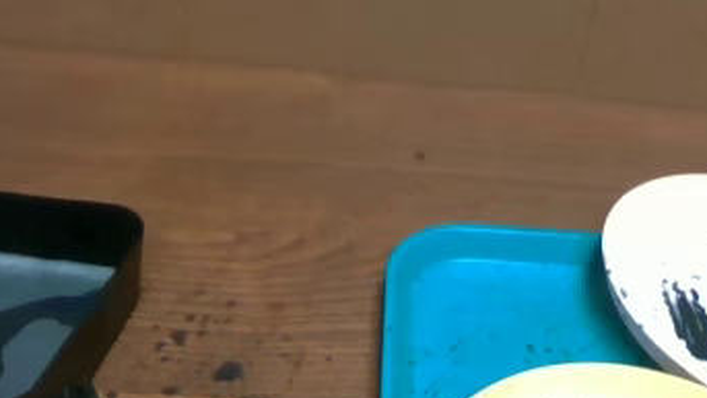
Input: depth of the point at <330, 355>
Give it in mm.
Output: 328 mm
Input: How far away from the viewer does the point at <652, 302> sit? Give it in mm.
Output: 341 mm
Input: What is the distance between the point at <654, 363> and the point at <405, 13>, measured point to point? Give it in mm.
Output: 373 mm
